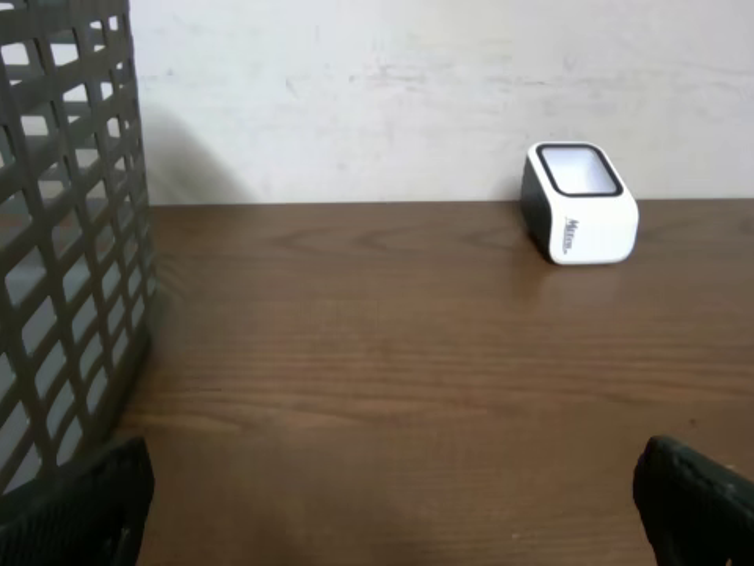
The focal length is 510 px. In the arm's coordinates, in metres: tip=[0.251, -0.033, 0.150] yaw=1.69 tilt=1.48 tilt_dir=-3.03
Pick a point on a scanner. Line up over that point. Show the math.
Scanner: pixel (580, 203)
Where the gripper would land: below the image
Offset right in the image ≈ 0.183 m
Offset up in the image ≈ 0.381 m
Image right, in the arm's axes = (cos(yaw), sin(yaw)) = (cos(1.69), sin(1.69)) = (-0.119, 0.993)
Image up, in the arm's axes = (-sin(yaw), cos(yaw)) = (-0.993, -0.119)
Move = offset right × image right + offset up × image up = 0.183 × (-0.119, 0.993) + 0.381 × (-0.993, -0.119) = (-0.400, 0.136) m
New position = tip + move = (0.251, -0.033) + (-0.400, 0.136) = (-0.149, 0.103) m
Length of the move = √((-0.400)² + 0.136²) = 0.422 m
Lined up before the move (within 0.02 m)? 0.422 ≥ 0.02, so no
